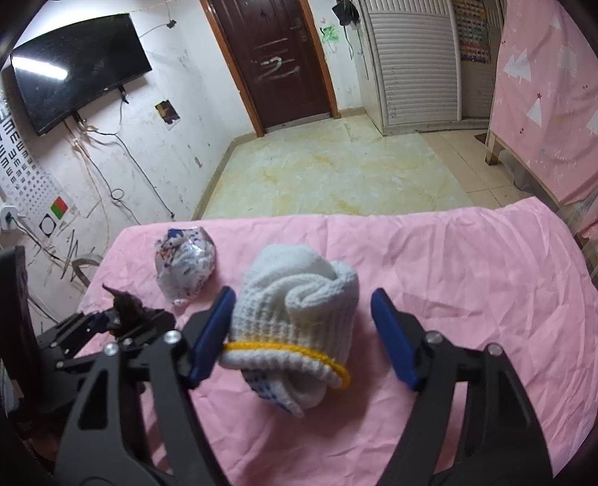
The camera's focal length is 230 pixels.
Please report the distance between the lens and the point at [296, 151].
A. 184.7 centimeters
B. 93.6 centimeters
A.
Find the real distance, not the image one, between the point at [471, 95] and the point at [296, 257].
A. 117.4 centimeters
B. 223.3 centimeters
B.
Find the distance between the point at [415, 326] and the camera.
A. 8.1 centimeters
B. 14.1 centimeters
A.
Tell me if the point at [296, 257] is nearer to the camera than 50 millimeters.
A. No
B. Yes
A.
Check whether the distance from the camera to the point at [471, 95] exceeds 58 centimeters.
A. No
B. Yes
B.
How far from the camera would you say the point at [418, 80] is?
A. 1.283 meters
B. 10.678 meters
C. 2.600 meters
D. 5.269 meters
A.
